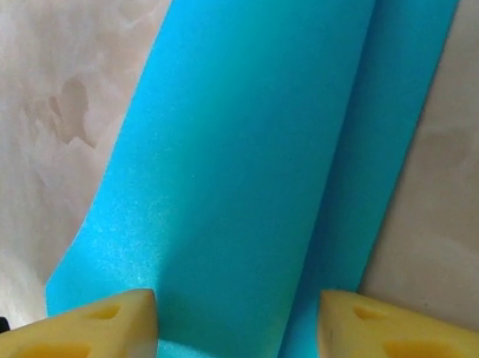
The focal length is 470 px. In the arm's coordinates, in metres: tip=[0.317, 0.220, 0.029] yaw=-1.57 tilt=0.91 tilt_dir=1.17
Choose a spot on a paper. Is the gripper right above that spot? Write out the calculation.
Paper: at (247, 189)
Going straight down, the gripper lands at: (240, 312)
Gap right in the picture ≈ 0.002 m
Gap up in the picture ≈ 0.025 m
Picture right, in the arm's axes = (cos(yaw), sin(yaw)) = (cos(-1.57), sin(-1.57)) = (0.001, -1.000)
Picture up, in the arm's axes = (-sin(yaw), cos(yaw)) = (1.000, 0.001)
Move = gap right × picture right + gap up × picture up = 0.002 × (0.001, -1.000) + 0.025 × (1.000, 0.001) = (0.025, -0.002) m
Target = tip + move = (0.317, 0.220) + (0.025, -0.002) = (0.342, 0.218) m
Distance to move = √(0.025² + (-0.002)²) = 0.025 m
Lined up (within 0.02 m)? 0.025 ≥ 0.02, so no
